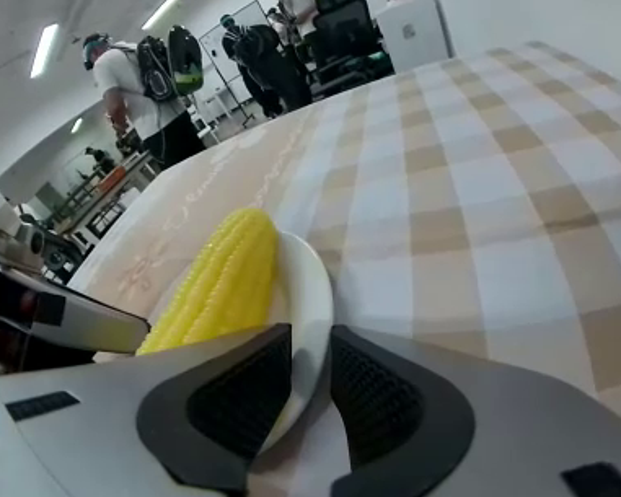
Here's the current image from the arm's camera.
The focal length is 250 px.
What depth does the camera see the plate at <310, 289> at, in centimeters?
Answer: The distance from the camera to the plate at <310, 289> is 12.8 centimeters.
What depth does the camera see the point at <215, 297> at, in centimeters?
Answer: The distance from the camera to the point at <215, 297> is 11.8 centimeters.
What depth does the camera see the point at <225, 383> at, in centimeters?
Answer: The distance from the camera to the point at <225, 383> is 7.0 centimeters.
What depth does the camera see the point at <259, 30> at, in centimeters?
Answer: The distance from the camera to the point at <259, 30> is 93.0 centimeters.
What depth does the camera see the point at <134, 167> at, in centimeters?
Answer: The distance from the camera to the point at <134, 167> is 171.5 centimeters.
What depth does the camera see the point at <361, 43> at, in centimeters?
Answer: The distance from the camera to the point at <361, 43> is 148.8 centimeters.
